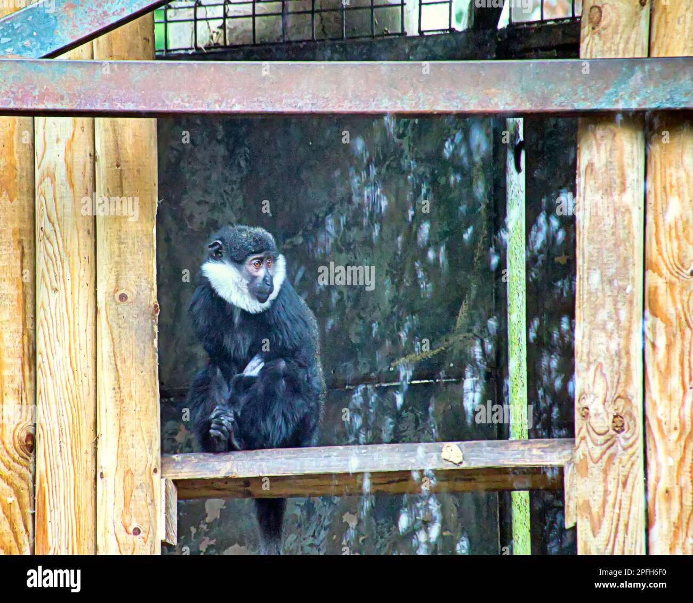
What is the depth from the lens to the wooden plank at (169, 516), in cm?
574.2
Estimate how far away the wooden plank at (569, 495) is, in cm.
559.0
